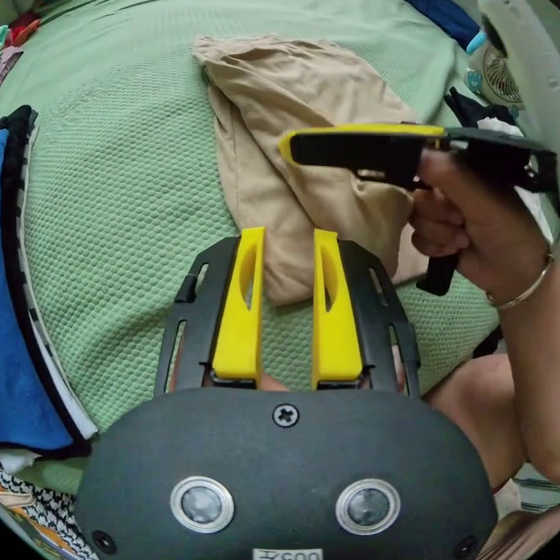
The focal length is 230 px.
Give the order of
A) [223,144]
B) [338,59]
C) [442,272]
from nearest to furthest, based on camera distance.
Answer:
[442,272], [223,144], [338,59]

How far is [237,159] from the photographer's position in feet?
0.602

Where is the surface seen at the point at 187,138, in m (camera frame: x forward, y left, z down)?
(0.175, 0.089, -0.129)

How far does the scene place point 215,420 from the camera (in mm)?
51

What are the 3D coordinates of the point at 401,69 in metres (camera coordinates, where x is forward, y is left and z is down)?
(0.261, -0.226, -0.382)

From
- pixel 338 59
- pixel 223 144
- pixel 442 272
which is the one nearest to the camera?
pixel 442 272

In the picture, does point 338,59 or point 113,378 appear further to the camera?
point 338,59

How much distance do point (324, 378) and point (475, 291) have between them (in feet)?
0.972

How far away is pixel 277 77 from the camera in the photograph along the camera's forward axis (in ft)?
0.624

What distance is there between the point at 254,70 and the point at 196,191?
0.543 ft

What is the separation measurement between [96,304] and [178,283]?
77mm

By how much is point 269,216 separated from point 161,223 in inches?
3.66

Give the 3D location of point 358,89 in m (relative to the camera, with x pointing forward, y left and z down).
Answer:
(0.214, -0.102, -0.244)

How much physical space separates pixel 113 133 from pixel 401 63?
19.64 inches

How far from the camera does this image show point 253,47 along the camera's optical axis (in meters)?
0.180

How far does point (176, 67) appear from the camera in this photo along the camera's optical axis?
0.603 feet

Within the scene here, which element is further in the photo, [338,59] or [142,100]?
[338,59]

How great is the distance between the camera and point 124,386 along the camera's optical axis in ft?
0.525

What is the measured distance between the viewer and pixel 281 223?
7.40 inches

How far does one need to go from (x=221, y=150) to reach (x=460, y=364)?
0.381 meters

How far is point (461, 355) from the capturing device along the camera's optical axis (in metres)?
0.228

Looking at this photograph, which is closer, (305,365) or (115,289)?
(115,289)

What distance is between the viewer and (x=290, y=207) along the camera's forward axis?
0.191 meters
